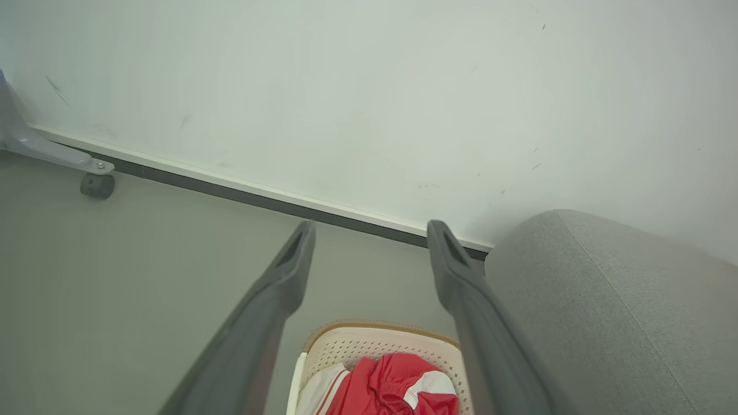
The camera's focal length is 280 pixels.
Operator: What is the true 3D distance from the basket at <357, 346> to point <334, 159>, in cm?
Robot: Approximately 40cm.
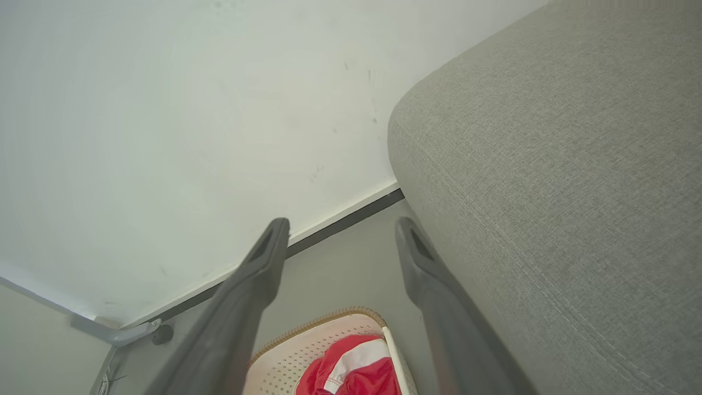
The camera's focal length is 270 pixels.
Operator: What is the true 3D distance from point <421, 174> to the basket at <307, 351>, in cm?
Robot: Approximately 39cm.
